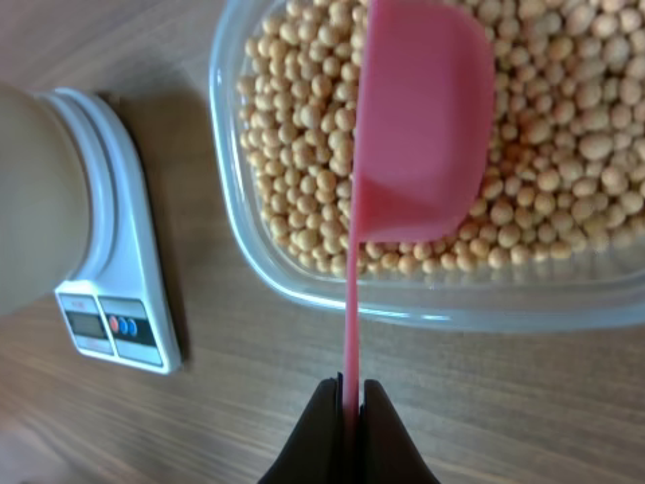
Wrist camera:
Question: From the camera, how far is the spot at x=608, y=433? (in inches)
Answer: 6.4 inches

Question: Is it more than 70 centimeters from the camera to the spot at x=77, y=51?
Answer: no

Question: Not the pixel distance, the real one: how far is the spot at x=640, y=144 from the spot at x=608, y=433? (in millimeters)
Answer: 116 millimeters

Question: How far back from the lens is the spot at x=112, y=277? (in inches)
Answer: 13.3 inches

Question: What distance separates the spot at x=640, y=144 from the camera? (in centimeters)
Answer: 11.6 centimeters

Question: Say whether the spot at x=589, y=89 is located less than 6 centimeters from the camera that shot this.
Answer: no

